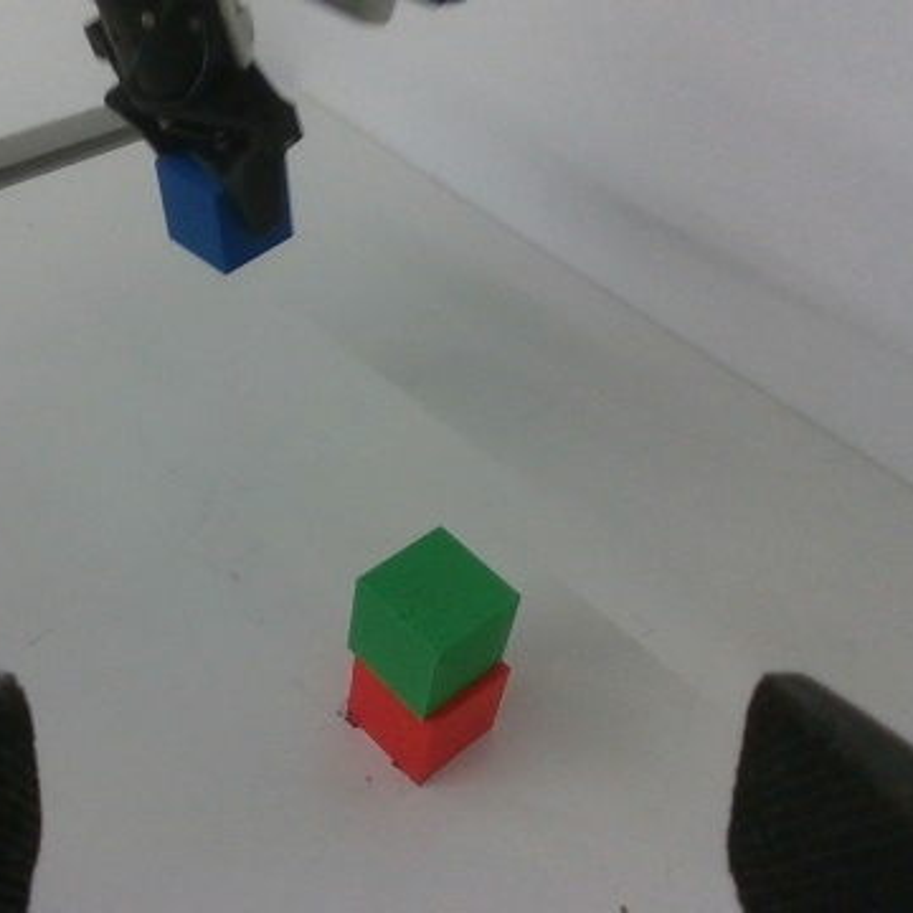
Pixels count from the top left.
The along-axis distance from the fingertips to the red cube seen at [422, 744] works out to 13.0 inches.
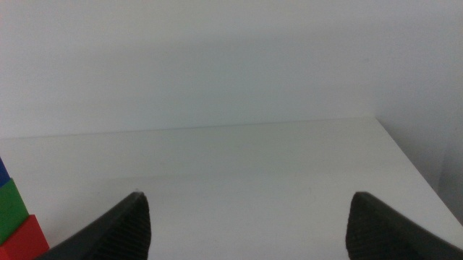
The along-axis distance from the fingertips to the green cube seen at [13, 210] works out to 7.5 inches.
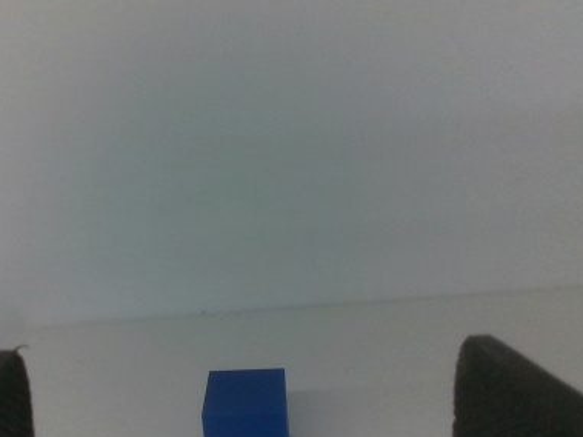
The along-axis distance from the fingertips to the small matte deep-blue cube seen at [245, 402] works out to 9.9 inches.
